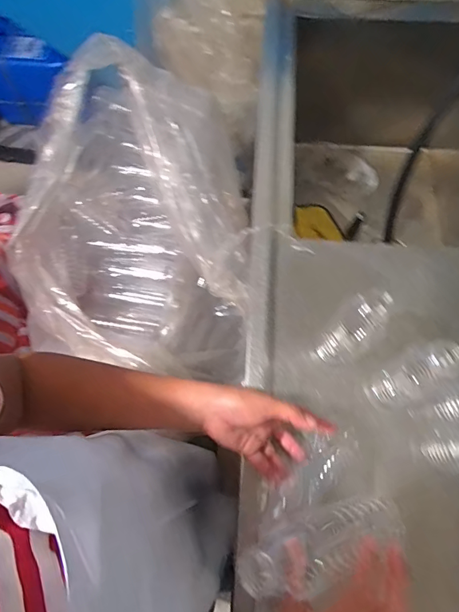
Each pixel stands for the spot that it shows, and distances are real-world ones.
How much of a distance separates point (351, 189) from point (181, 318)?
2.006 ft

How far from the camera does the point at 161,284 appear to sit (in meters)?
0.83

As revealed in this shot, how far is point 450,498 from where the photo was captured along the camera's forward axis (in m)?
0.55

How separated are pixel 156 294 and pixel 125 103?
363mm

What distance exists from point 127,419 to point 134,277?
1.418 ft

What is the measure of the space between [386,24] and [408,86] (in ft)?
0.62

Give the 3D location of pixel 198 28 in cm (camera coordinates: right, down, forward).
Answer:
(-7.7, -69.8, 103.0)

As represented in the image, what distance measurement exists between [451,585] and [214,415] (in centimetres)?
39.8

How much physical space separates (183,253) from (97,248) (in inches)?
6.78

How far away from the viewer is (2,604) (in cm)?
20.8

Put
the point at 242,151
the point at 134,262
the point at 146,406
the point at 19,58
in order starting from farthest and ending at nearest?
the point at 19,58 → the point at 242,151 → the point at 134,262 → the point at 146,406

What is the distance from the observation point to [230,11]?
949mm

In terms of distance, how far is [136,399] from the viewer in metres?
0.42

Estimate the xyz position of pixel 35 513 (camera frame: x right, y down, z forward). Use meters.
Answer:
(-0.113, 0.121, 0.238)

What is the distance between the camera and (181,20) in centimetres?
102.3

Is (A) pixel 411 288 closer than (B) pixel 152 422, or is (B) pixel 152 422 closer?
(B) pixel 152 422

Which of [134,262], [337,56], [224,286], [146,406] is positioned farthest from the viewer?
[337,56]

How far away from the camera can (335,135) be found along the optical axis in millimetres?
1118

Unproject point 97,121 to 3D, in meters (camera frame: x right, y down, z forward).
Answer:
(-0.262, -0.365, 0.810)

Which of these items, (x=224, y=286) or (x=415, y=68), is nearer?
(x=224, y=286)

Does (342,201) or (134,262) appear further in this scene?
(342,201)

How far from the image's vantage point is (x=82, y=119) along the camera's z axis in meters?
0.80

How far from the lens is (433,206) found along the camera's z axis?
1110 mm
